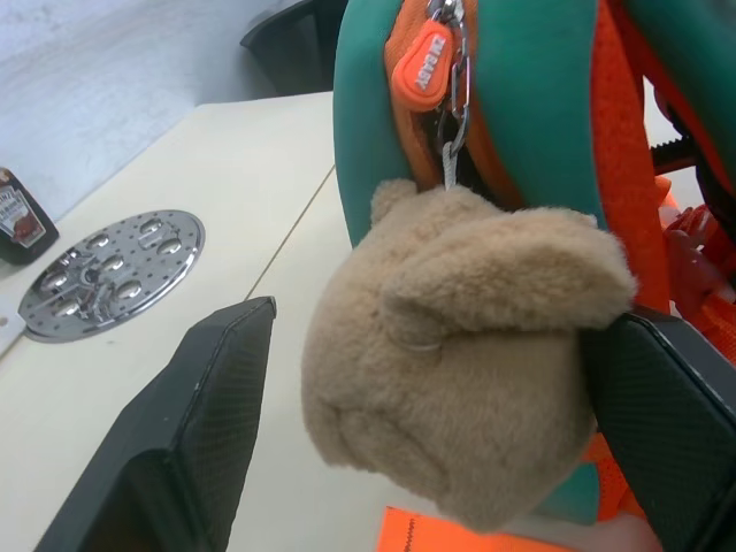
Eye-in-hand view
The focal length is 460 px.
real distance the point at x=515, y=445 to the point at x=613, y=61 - 3 in
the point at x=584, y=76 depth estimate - 3 in
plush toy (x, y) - x=460, y=368
